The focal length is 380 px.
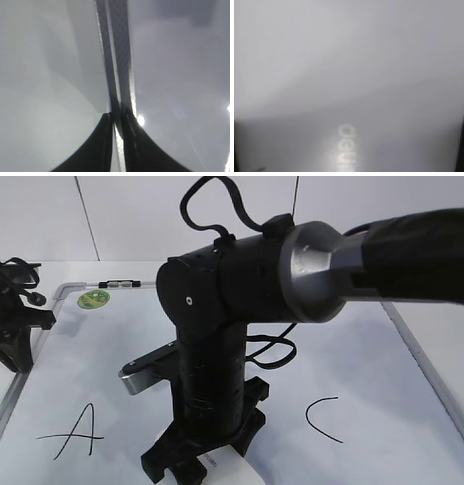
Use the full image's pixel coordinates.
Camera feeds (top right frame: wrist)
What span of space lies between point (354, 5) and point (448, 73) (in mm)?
28

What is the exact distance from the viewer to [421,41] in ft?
0.286

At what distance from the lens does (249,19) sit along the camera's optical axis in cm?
8.6

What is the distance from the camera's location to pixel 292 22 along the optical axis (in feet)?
0.282

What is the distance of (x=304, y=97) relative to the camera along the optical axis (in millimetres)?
95

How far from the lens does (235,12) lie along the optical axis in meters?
0.085

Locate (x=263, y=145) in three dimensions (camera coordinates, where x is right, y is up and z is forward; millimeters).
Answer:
(-23, -16, 103)

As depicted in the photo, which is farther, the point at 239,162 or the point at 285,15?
the point at 239,162

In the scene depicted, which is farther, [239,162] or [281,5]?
[239,162]

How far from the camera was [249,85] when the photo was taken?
9.5 centimetres

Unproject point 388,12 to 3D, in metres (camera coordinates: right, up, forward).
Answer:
(0.009, 0.017, 0.084)

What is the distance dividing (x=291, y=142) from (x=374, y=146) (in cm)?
2.2

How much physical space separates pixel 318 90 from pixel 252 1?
0.088ft

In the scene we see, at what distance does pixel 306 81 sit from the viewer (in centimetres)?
9.3

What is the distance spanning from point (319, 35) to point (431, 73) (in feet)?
0.092

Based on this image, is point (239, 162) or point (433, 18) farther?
point (239, 162)

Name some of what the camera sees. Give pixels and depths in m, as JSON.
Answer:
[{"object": "eraser", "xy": [347, 45], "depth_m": 0.088}]

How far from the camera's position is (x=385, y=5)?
8.3cm
